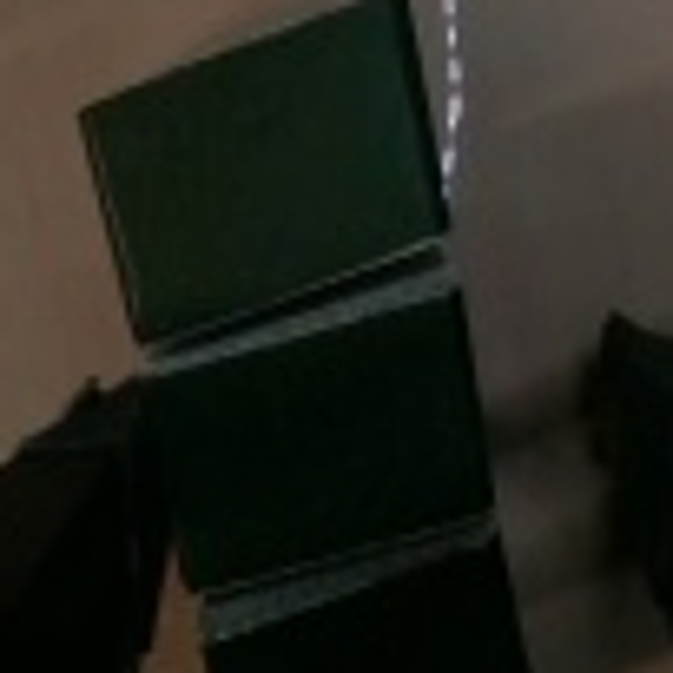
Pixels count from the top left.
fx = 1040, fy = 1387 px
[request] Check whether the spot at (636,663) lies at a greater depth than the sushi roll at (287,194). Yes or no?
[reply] yes
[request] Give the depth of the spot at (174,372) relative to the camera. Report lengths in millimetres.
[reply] 124
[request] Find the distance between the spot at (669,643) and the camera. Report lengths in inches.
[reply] 6.7
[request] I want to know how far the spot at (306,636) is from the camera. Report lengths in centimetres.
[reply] 13.0
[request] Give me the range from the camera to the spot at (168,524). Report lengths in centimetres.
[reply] 14.1
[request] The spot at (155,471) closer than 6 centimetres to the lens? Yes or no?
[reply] no
